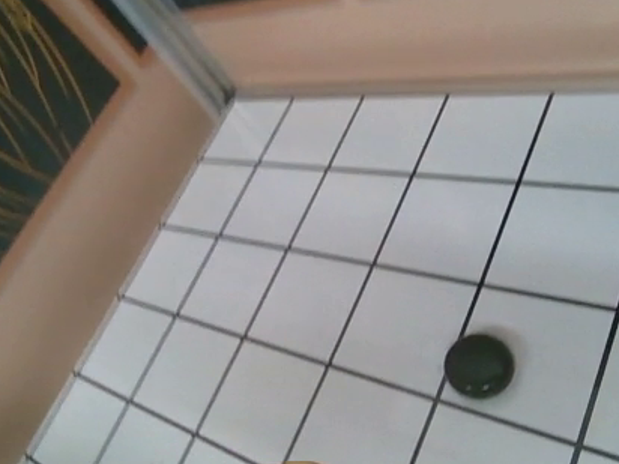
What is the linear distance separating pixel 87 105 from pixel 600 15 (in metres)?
0.538

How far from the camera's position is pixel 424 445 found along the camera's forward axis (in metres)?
0.428

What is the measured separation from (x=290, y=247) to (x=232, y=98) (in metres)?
0.295

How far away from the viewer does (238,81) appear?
2.712ft

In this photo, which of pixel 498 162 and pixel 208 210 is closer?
pixel 498 162

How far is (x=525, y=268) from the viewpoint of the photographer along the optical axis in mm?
471

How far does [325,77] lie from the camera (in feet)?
2.401

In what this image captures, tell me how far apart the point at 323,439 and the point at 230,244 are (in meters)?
0.253

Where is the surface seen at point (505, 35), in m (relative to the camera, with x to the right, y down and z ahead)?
(0.180, -0.180, 0.570)

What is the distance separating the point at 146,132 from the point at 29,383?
1.133 feet

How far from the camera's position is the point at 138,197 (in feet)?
2.526

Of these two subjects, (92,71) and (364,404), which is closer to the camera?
(364,404)

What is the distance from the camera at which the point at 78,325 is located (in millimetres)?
694

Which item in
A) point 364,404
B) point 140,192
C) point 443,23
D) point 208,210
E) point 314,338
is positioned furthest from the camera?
point 140,192

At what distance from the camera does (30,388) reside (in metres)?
0.675

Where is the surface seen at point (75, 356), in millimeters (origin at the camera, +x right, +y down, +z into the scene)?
(-270, 144, 663)

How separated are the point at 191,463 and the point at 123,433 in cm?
9.6

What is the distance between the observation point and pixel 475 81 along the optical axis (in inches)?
23.99

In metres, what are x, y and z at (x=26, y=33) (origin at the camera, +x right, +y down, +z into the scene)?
(-0.305, -0.213, 0.635)

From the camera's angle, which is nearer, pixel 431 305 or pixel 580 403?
pixel 580 403

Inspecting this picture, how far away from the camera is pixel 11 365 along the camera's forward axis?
655 mm

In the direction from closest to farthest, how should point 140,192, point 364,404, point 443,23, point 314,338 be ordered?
point 364,404
point 314,338
point 443,23
point 140,192

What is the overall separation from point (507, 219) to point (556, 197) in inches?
1.63
